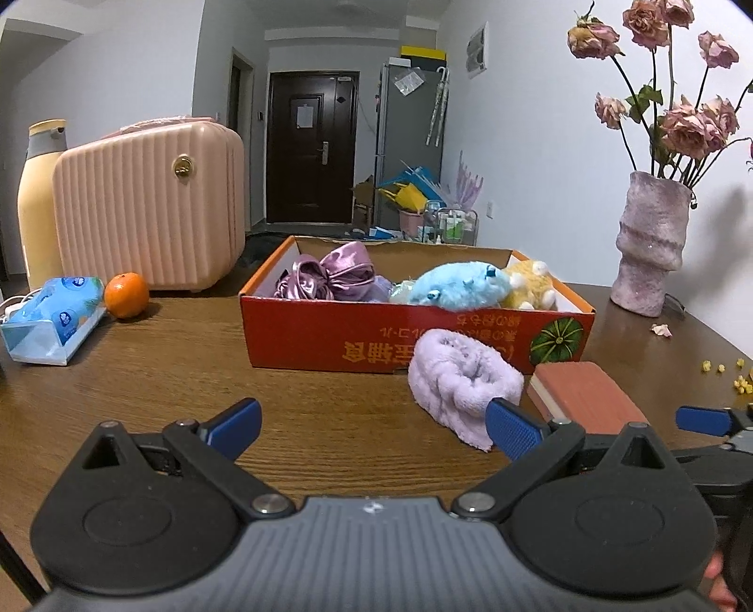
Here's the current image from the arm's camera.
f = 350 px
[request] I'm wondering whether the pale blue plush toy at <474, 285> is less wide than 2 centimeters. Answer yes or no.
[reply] no
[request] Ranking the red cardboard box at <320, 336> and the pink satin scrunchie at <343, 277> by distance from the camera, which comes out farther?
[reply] the pink satin scrunchie
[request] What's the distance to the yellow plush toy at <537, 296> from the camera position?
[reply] 33.5 centimeters
